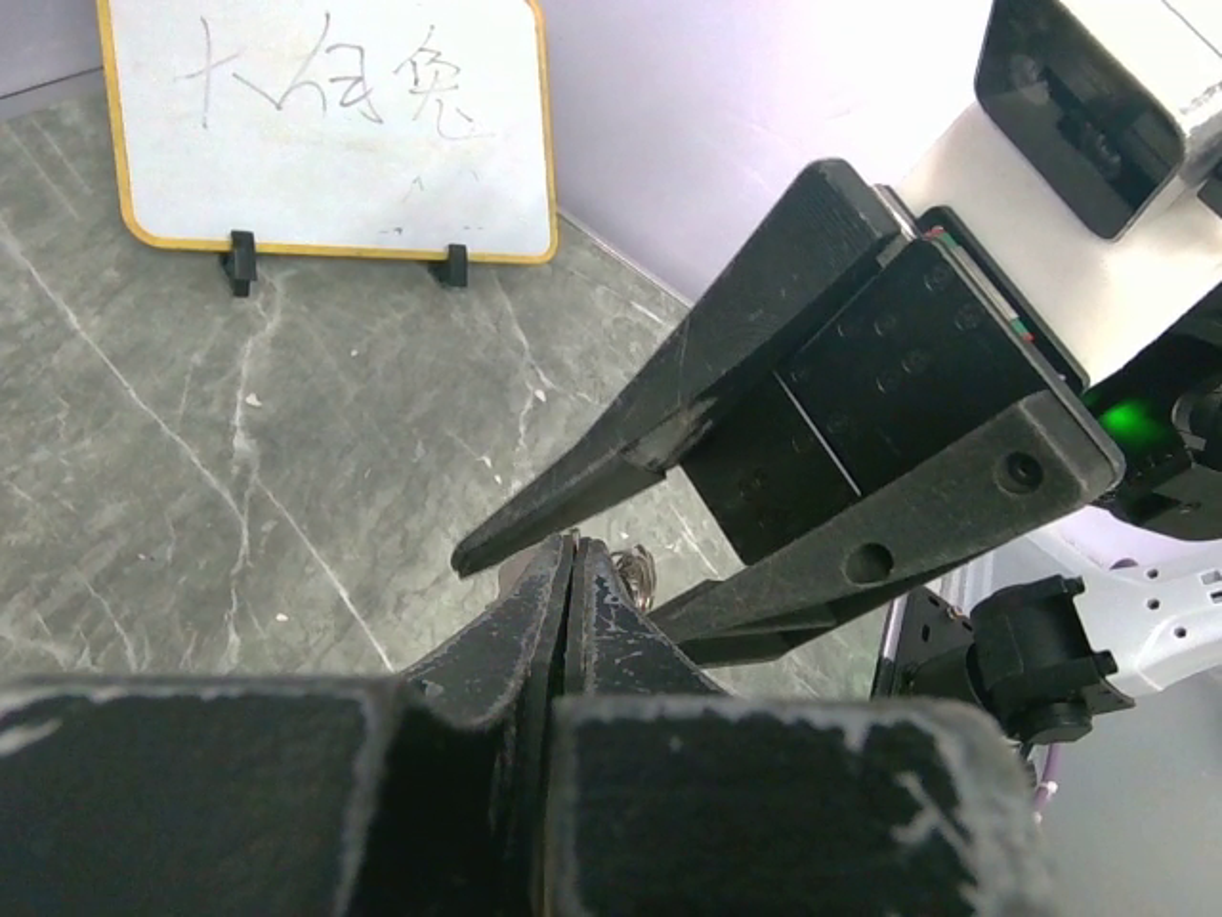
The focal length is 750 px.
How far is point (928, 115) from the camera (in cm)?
56.4
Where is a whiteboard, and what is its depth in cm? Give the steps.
Location: (371, 128)
Opposite edges: (113, 131), (548, 131)
Span in pixels = 548 - 113 = 435 px
Physical span ≈ 29.8 cm
Depth = focal length * physical span / span in pixels = 750 * 29.8 / 435 = 51.4 cm
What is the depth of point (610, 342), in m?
0.618
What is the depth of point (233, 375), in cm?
45.6
